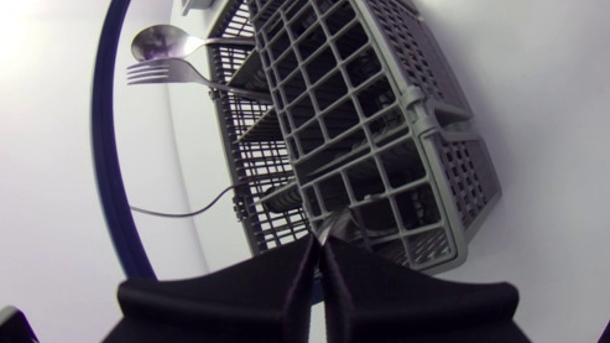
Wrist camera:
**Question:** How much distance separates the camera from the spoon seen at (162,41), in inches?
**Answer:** 8.4 in.

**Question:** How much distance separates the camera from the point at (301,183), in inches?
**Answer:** 5.6 in.

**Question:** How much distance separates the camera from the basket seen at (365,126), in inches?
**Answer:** 4.4 in.

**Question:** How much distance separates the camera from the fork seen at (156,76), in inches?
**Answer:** 8.1 in.

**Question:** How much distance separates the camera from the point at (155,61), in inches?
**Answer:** 7.7 in.

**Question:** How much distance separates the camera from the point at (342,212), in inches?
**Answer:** 4.8 in.

